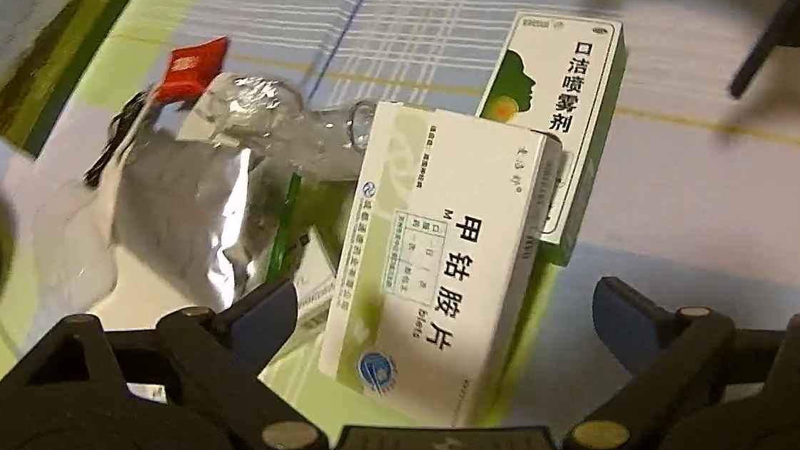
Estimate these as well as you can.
Using the white medicine box at (443, 264) as the anchor, say whether the silver foil pouch is right or left of it in the image.
a: left
b: right
a: left
Moving the silver foil pouch so it sits at the small red packet: farther from the camera, or closer to the camera?
a: closer
b: farther
b: farther
Is the white medicine box at (443, 264) on the right-hand or left-hand side of the small red packet in this picture?
a: left
b: right
b: right
From the camera's viewpoint, does the white medicine box at (443, 264) sit closer or farther than the small red packet?
a: closer
b: farther
a: closer
